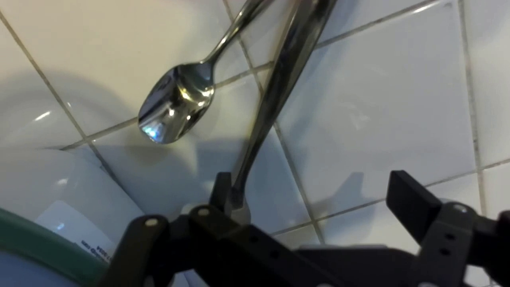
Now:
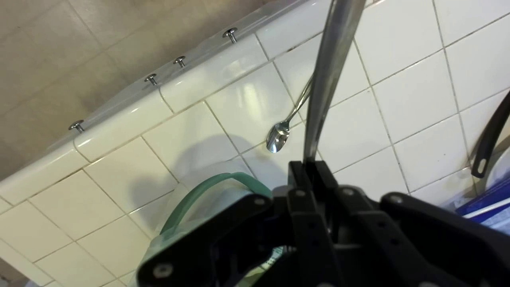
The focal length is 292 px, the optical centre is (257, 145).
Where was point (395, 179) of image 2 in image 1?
hidden
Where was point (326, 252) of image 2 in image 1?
on the gripper
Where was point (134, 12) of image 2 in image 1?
out of view
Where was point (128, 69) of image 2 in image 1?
hidden
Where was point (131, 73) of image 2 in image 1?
hidden
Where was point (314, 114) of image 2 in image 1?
moved
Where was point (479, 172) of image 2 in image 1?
out of view
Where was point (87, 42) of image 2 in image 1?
out of view
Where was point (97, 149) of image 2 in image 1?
out of view
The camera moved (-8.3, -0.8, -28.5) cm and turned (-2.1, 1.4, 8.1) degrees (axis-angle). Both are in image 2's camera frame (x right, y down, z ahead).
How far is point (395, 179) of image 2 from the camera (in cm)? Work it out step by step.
Match in image 1: hidden, so can't triangulate
Depth ≈ 51.4 cm
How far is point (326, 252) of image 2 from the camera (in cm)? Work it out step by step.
Match in image 1: it moves with the camera, so can't triangulate
Depth ≈ 8.4 cm
